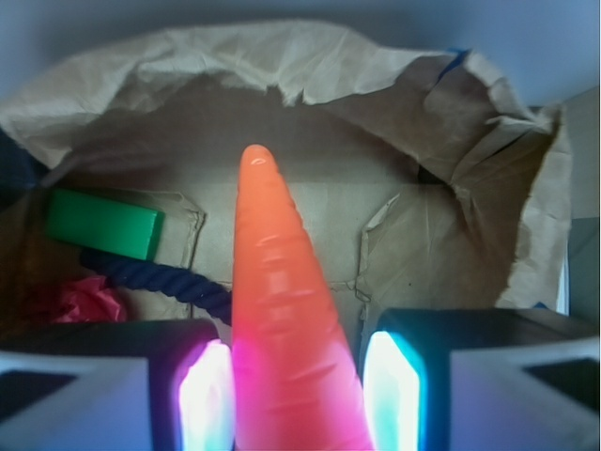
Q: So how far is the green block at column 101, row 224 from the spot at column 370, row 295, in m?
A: The actual distance between the green block at column 101, row 224 and the spot at column 370, row 295 is close to 0.163 m.
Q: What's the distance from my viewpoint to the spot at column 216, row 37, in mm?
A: The distance between the lens and the spot at column 216, row 37 is 94 mm.
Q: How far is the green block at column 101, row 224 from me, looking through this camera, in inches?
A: The green block at column 101, row 224 has a depth from the camera of 6.6 in.
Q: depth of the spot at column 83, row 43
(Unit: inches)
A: In this image, the depth of the spot at column 83, row 43 is roughly 5.3 in.
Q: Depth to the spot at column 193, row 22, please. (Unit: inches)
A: The distance from the camera to the spot at column 193, row 22 is 5.1 in.
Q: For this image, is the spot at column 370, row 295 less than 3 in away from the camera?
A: no
